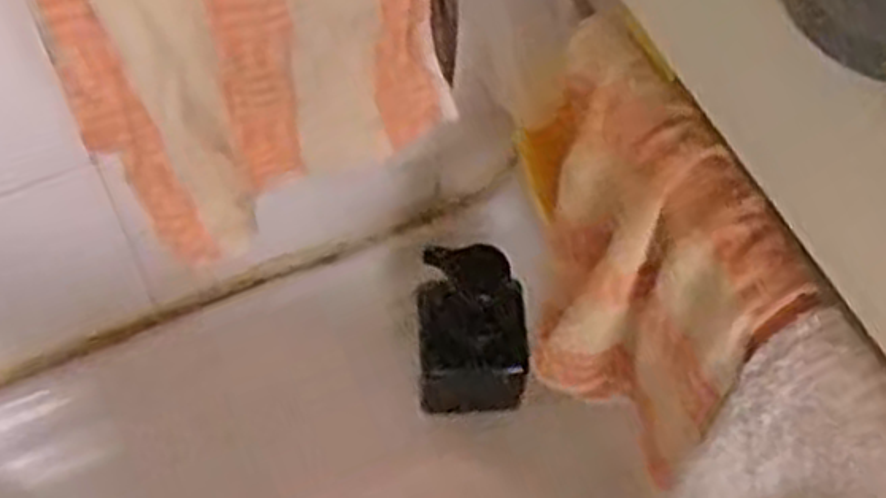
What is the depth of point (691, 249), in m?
0.487
